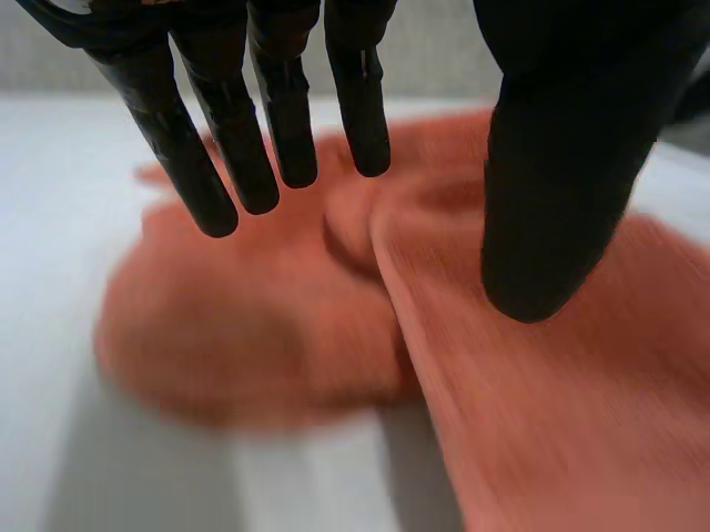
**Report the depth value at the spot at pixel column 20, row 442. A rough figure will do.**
17 centimetres

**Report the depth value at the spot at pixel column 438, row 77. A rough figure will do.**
84 centimetres

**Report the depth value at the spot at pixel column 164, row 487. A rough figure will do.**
16 centimetres

